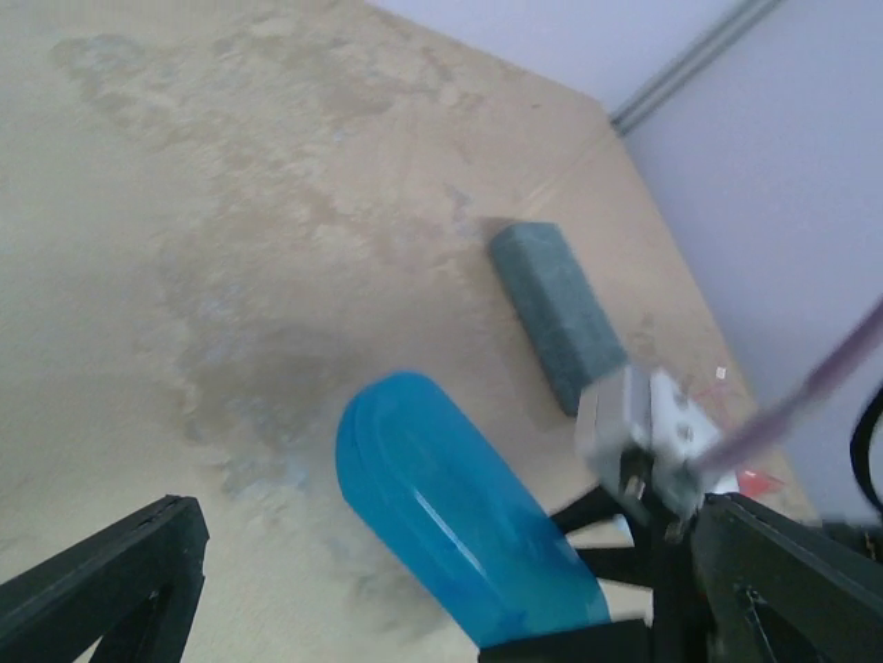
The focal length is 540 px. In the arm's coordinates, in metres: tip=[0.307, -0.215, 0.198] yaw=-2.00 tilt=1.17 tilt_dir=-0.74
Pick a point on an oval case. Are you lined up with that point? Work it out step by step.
Oval case: pixel (442, 513)
Spot straight below the gripper: (191, 631)
Error right in the image ≈ 0.059 m
Error up in the image ≈ 0.035 m
Image right, in the arm's axes = (cos(yaw), sin(yaw)) = (cos(-2.00), sin(-2.00)) = (-0.416, -0.909)
Image up, in the arm's axes = (-sin(yaw), cos(yaw)) = (0.909, -0.416)
Move = error right × image right + error up × image up = 0.059 × (-0.416, -0.909) + 0.035 × (0.909, -0.416) = (0.007, -0.068) m
Target = tip + move = (0.307, -0.215) + (0.007, -0.068) = (0.314, -0.283) m
Distance to move = √(0.007² + (-0.068)²) = 0.068 m
Lined up (within 0.02 m)? 0.068 ≥ 0.02, so no
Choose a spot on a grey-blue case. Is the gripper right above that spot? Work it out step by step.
Grey-blue case: pixel (552, 311)
Spot straight below the gripper: (191, 631)
Error right in the image ≈ 0.197 m
Error up in the image ≈ 0.225 m
Image right, in the arm's axes = (cos(yaw), sin(yaw)) = (cos(-2.00), sin(-2.00)) = (-0.416, -0.909)
Image up, in the arm's axes = (-sin(yaw), cos(yaw)) = (0.909, -0.416)
Move = error right × image right + error up × image up = 0.197 × (-0.416, -0.909) + 0.225 × (0.909, -0.416) = (0.123, -0.273) m
Target = tip + move = (0.307, -0.215) + (0.123, -0.273) = (0.430, -0.488) m
Distance to move = √(0.123² + (-0.273)²) = 0.299 m
Lined up (within 0.02 m)? 0.299 ≥ 0.02, so no
